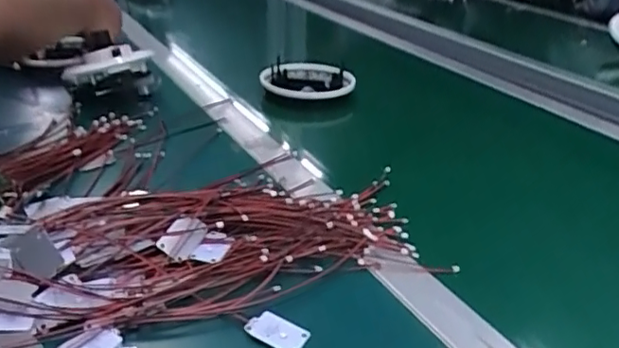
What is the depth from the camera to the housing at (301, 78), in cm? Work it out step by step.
Edge pixels: (259, 73), (355, 88)
True span across the line of sight: about 13.9 cm
Span in pixels = sqrt((355 - 259)^2 + (88 - 73)^2) = 97 px
Focal length: about 580 px
Depth = focal length * true span / span in pixels = 580 * 13.9 / 97 = 83.1 cm
